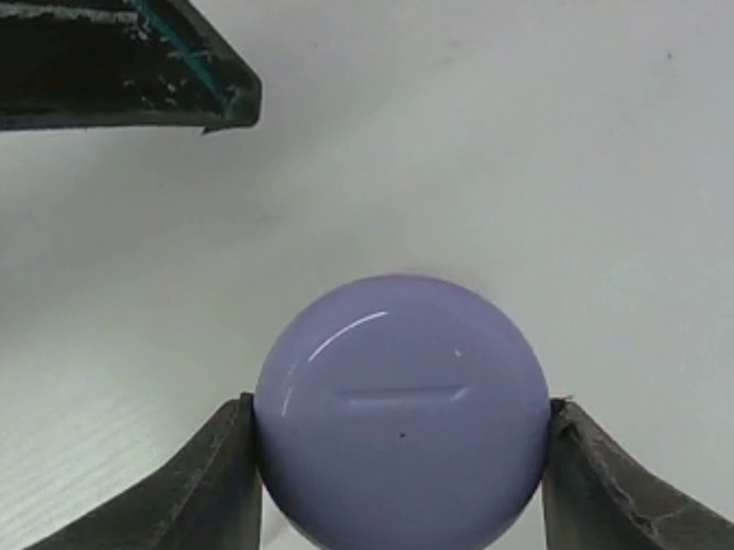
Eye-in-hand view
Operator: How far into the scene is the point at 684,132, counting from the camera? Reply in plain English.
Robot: The scene depth at the point at 684,132 is 42.5 cm.
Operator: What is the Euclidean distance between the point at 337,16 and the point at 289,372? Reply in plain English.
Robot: As the crow flies, the point at 337,16 to the point at 289,372 is 33.2 cm.
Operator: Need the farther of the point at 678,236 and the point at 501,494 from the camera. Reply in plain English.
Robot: Between the point at 501,494 and the point at 678,236, the one that lies farther from the camera is the point at 678,236.
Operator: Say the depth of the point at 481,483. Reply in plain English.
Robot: The point at 481,483 sits 13.0 cm from the camera.
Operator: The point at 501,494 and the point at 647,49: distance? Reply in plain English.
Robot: The point at 501,494 and the point at 647,49 are 36.8 cm apart.
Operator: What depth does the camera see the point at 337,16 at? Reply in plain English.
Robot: Seen from the camera, the point at 337,16 lies at a depth of 43.2 cm.
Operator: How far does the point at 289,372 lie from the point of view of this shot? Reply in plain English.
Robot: Along the camera's viewing axis, the point at 289,372 is 13.2 cm out.
